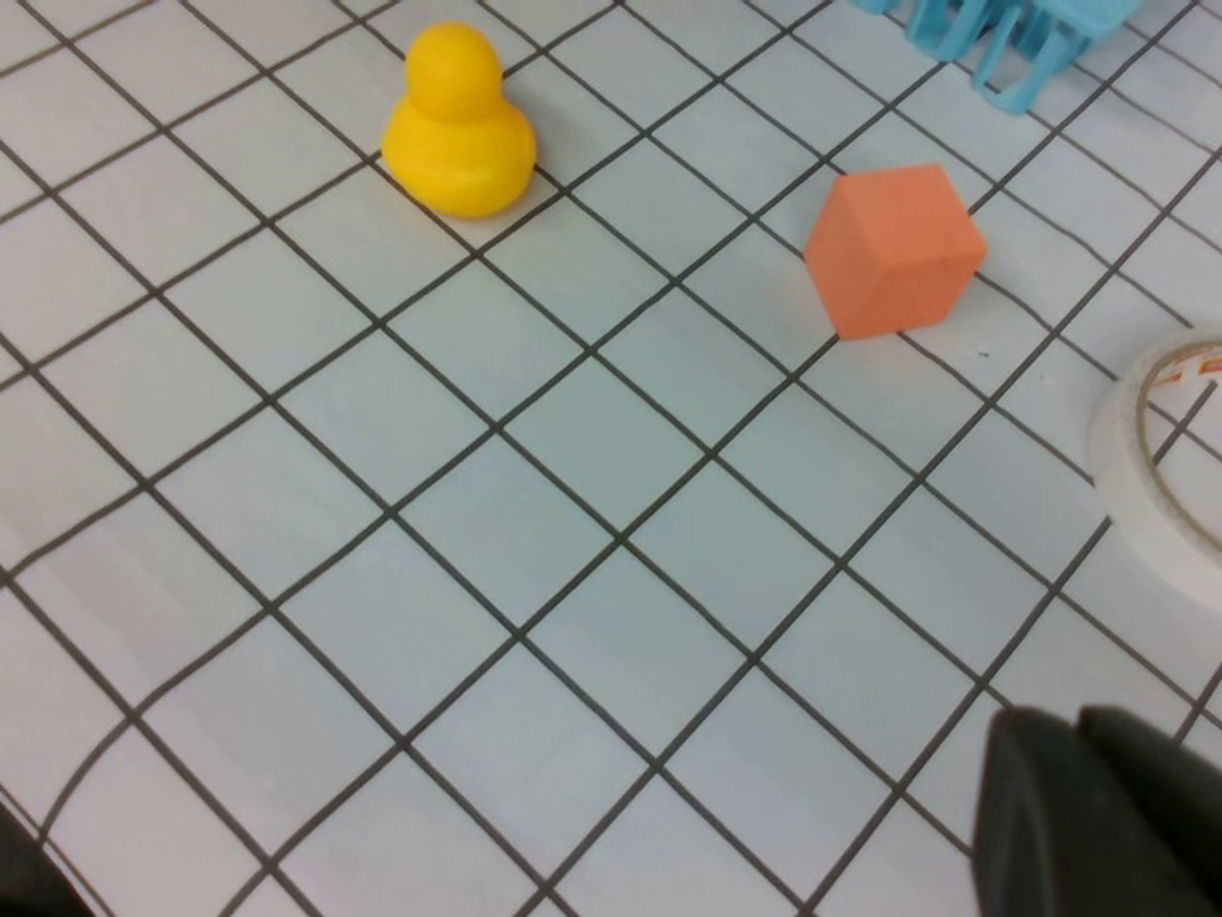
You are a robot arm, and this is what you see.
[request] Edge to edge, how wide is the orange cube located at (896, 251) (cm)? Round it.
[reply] Approximately 5 cm
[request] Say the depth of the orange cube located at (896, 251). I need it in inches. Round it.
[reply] Approximately 14 in
